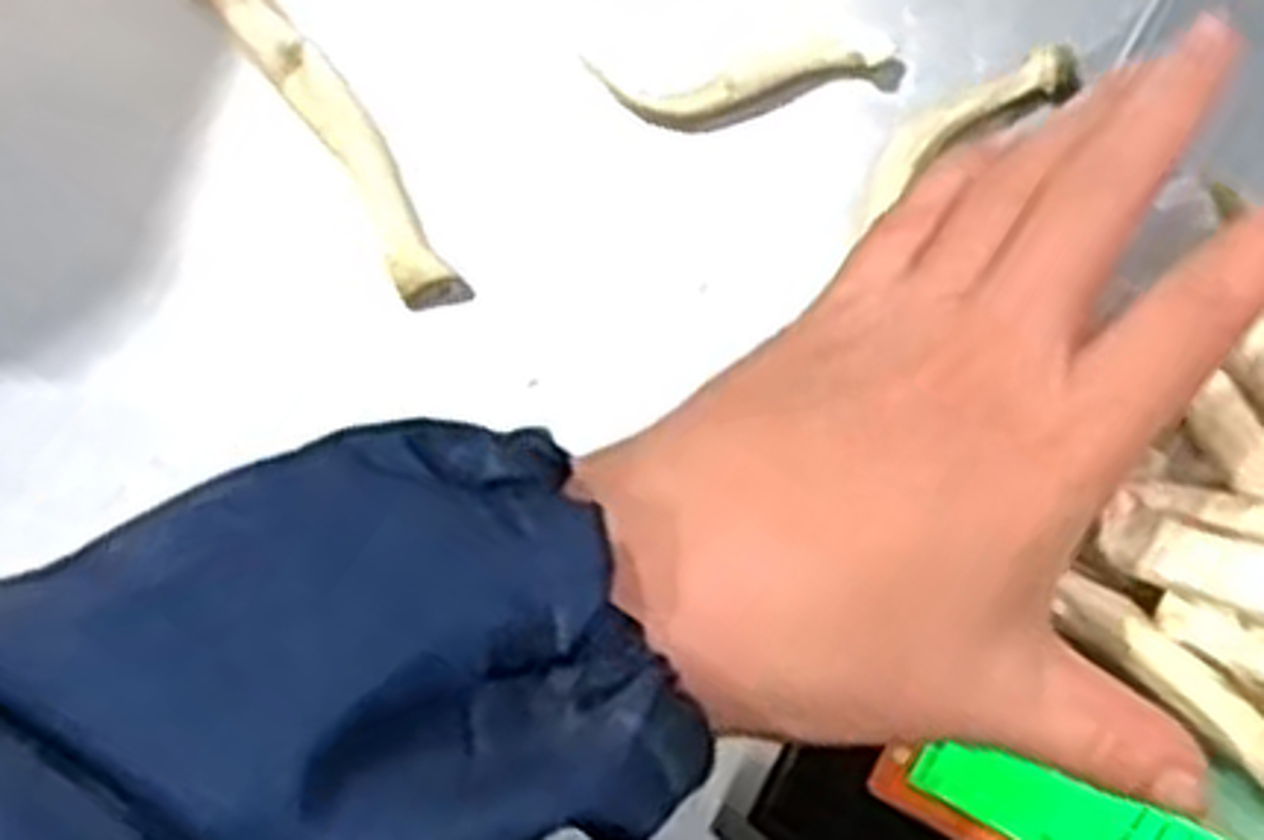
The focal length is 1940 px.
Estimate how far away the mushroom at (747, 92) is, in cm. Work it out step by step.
Opposite edges: (612, 98), (905, 65)
Physical size: about 7.9 cm
Size in pixels = sqrt((905 - 612)^2 + (98 - 65)^2) = 295 px
Depth = focal length * physical size / size in pixels = 1940 * 7.9 / 295 = 52.0 cm
